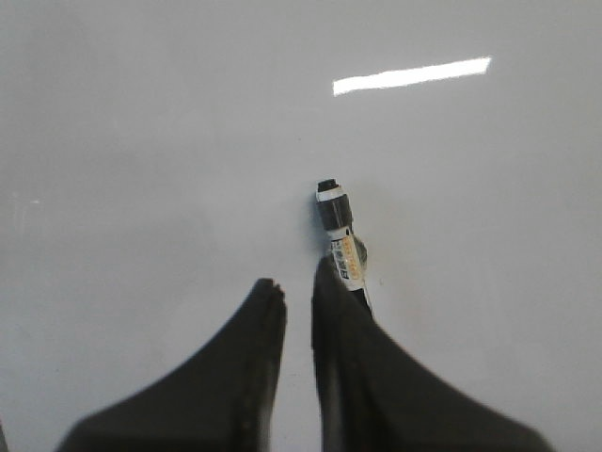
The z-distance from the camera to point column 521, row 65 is 324 mm.
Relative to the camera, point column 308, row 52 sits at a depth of 323 mm.
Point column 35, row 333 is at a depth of 366 mm.
